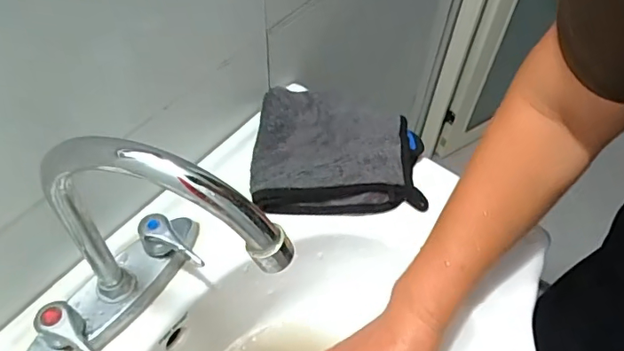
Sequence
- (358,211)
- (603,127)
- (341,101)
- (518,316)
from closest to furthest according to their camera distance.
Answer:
(603,127) < (518,316) < (358,211) < (341,101)

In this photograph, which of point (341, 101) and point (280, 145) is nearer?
point (280, 145)

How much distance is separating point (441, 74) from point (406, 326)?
971 millimetres

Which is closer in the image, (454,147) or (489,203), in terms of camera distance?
(489,203)

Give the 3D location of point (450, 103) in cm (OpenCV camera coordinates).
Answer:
(38.4, -20.0, 135.1)

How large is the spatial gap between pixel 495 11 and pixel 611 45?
0.899 m

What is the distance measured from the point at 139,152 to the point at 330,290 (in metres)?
0.333

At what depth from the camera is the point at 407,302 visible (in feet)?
1.398

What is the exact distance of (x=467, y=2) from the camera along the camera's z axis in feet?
3.561

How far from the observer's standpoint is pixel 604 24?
1.015ft

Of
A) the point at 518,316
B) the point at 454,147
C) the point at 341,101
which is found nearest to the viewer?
the point at 518,316

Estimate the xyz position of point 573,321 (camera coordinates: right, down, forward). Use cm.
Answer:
(30.6, 17.0, 57.2)

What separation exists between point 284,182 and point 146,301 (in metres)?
0.168

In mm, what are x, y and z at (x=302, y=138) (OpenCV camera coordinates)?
(-9, -41, 550)

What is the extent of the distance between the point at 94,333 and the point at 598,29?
0.436 meters

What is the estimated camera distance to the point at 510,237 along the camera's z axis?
40.6cm

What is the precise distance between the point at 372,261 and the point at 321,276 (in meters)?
0.056

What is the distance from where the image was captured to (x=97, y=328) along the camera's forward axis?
16.49 inches

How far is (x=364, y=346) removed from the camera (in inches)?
16.69

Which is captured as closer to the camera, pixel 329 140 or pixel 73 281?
pixel 73 281

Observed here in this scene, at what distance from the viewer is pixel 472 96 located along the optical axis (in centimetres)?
136.0

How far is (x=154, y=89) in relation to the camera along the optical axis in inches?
22.69

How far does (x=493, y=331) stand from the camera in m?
0.467
